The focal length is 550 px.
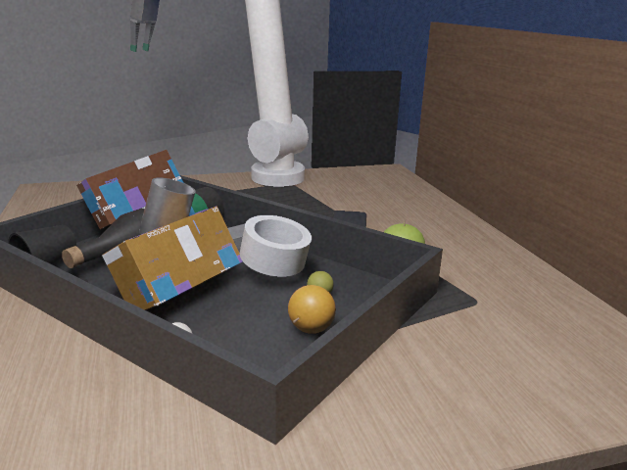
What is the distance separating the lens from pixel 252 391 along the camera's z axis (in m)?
0.554

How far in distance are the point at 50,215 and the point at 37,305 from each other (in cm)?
20.7

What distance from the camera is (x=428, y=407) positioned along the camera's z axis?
2.028 feet

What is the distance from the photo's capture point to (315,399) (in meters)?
0.608

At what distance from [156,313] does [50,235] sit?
0.239 m

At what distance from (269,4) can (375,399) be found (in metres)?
0.912

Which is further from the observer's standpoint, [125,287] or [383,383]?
[125,287]

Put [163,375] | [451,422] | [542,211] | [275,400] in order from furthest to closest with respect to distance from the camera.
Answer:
[542,211] → [163,375] → [451,422] → [275,400]

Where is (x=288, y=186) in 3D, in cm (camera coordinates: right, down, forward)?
(-5.9, -11.5, 131.6)

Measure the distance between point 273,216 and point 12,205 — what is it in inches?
24.82

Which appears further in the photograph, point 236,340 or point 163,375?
point 236,340

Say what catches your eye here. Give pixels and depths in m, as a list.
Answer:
- box [171, 258]: 0.762 m
- cup [44, 242]: 0.854 m
- mug [166, 204]: 0.844 m

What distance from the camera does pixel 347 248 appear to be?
36.27 inches

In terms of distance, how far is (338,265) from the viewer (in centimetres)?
93.1

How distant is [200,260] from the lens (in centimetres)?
79.5

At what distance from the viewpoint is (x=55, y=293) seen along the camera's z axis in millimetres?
739

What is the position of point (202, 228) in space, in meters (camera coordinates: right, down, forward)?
(-0.164, -0.009, 0.815)

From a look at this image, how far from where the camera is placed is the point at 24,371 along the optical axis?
2.155 feet
